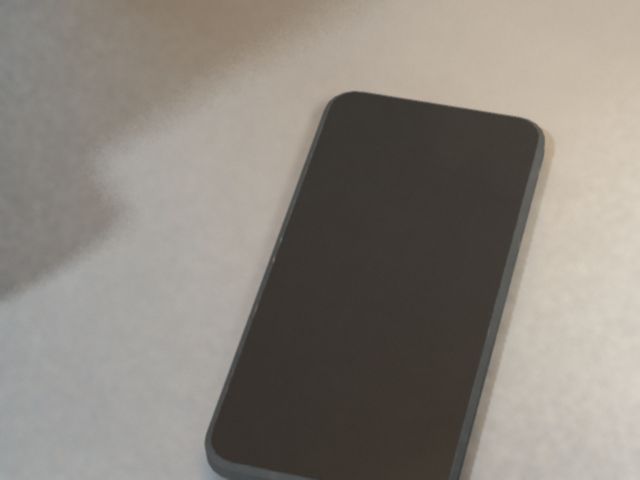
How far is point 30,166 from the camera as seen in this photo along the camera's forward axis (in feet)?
2.000

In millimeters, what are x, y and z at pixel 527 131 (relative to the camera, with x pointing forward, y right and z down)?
(598, 65, -34)

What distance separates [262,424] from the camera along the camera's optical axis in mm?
533

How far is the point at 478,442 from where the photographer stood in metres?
0.535

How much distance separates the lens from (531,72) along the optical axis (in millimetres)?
625

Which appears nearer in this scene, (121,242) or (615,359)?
(615,359)

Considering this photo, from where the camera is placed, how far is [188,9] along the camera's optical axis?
0.652 metres

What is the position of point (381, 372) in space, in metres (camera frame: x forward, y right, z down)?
(0.542, 0.017, 0.037)

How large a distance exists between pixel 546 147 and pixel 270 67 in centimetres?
9.6

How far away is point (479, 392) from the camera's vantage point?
1.765 feet

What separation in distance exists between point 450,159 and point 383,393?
0.090 metres

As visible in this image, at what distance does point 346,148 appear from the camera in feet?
1.958

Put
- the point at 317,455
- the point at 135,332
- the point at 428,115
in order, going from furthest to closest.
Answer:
the point at 428,115 → the point at 135,332 → the point at 317,455

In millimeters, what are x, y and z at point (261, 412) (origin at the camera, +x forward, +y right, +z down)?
(535, -16, 48)

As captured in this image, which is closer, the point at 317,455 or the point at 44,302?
the point at 317,455

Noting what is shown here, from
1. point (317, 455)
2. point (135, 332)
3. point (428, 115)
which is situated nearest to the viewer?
point (317, 455)

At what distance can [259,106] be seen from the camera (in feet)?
2.038

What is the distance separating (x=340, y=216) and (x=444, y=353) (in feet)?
0.196

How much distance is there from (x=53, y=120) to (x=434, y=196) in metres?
0.130

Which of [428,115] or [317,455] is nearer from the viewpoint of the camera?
[317,455]

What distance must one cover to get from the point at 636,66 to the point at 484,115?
0.192ft

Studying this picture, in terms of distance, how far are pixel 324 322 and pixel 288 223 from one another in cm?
3.9

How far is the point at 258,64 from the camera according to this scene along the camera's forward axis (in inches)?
24.94
